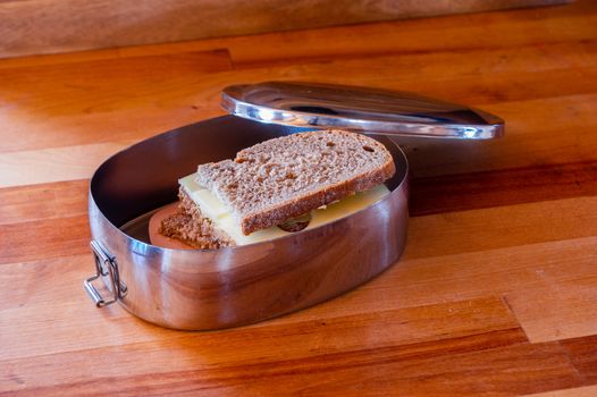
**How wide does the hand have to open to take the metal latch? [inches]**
Somewhere near 0.7 inches.

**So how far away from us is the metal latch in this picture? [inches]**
Somewhere near 27.9 inches.

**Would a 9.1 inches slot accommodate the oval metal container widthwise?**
Yep.

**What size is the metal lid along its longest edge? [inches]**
Roughly 6.0 inches at its longest.

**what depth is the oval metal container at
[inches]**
25.9 inches from the camera.

